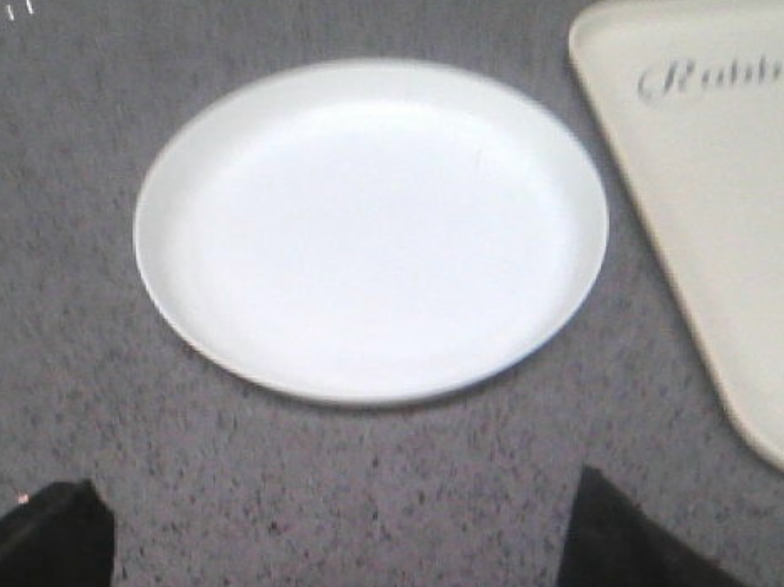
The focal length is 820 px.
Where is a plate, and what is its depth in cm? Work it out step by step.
Pixel: (373, 230)
Edge pixels: (135, 232), (606, 232)
Size in pixels = 606 - 135 = 471 px
True size ≈ 18.2 cm
Depth = focal length × true size / size in pixels = 820 × 18.2 / 471 = 31.7 cm
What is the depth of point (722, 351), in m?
0.292
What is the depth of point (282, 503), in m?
0.274
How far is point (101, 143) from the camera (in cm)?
38.3
